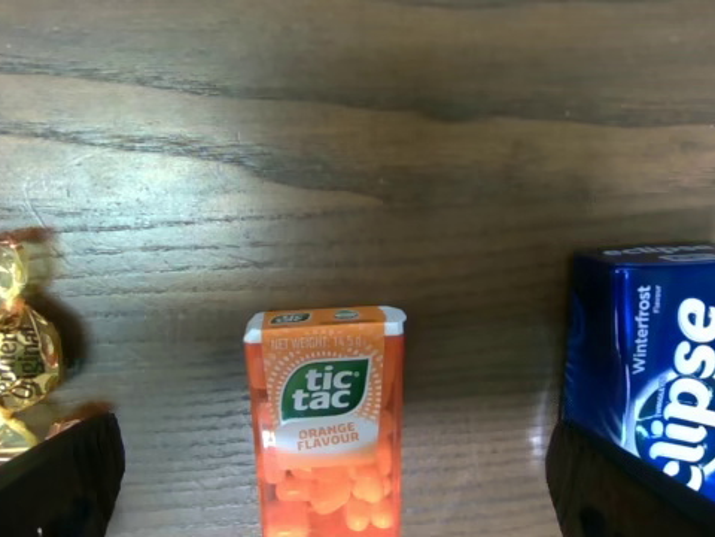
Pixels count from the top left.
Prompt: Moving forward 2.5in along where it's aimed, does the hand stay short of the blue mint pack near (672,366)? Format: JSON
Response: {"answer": false}

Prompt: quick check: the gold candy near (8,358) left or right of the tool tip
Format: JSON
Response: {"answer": "left"}

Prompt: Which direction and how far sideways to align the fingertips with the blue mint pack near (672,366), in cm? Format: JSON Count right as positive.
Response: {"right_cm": 8.1}

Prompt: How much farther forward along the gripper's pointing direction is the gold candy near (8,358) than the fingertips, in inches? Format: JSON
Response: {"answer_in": 0.7}

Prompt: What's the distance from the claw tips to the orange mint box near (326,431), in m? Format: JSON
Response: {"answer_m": 0.019}

